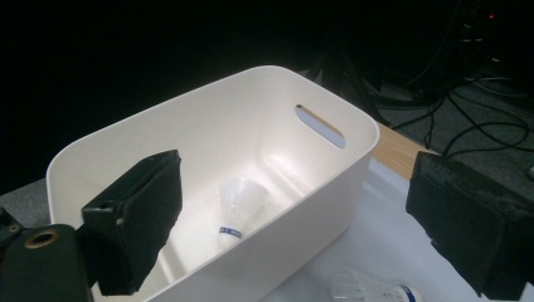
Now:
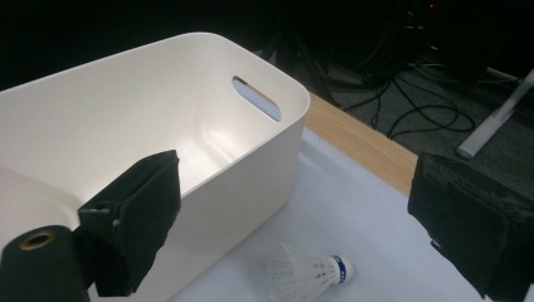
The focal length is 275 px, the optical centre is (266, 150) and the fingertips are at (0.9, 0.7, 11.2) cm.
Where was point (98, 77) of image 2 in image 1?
[177, 111]
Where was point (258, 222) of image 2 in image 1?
[322, 246]
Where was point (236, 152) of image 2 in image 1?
[295, 175]
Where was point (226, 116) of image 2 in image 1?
[286, 141]
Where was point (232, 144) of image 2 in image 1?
[291, 166]
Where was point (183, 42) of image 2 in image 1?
[250, 75]
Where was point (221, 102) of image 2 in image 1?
[282, 129]
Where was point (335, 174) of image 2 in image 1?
[397, 200]
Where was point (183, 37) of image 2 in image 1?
[251, 71]
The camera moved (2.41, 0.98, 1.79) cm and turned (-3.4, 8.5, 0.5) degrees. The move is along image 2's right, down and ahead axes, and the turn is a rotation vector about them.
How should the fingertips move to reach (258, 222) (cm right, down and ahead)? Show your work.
In image 1: (322, 246)
Lens distortion: small
Corrected for the turn = (322, 246) rotated by (3.4, -8.5, -0.5) degrees = (281, 226)
Parallax in x = 281 - 258 = 23 px
Pixels from centre = 281 - 266 = 15 px
Depth = (focal length · move right - pixels from centre · move ahead) / parallax = (275 · 2.41 - 15 · 1.79) / 23 = (662.75 - 26.85) / 23 = 635.9 / 23 = 27.6 cm
Right of the camera = (x - centre x) · depth / focal length = (258 - 266) · 27.6 / 275 = -0.8 cm
Down from the camera = (y - centre y) · depth / focal length = (222 - 150) · 27.6 / 275 = 7.2 cm
Offset = (right, down, depth) - fingertips = (-0.8, 7.2, 27.6) - (0.9, 0.7, 11.2) = (-1.7, 6.5, 16.4) cm
Between the fingers? no
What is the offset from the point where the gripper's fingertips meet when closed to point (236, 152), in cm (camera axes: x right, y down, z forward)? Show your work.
In image 1: (295, 175)
Lens distortion: small
Corrected for the turn = (295, 175) rotated by (3.4, -8.5, -0.5) degrees = (254, 158)
Parallax in x = 254 - 236 = 18 px
Pixels from centre = 254 - 266 = -12 px
Depth = (focal length · move right - pixels from centre · move ahead) / parallax = (275 · 2.41 - (-12) · 1.79) / 18 = (662.75 - (-21.48)) / 18 = 684.23 / 18 = 38.0 cm
Right of the camera = (x - centre x) · depth / focal length = (236 - 266) · 38.0 / 275 = -4.1 cm
Down from the camera = (y - centre y) · depth / focal length = (152 - 150) · 38.0 / 275 = 0.3 cm
Offset = (right, down, depth) - fingertips = (-4.1, 0.3, 38.0) - (0.9, 0.7, 11.2) = (-5.0, -0.4, 26.8) cm
Between the fingers? no
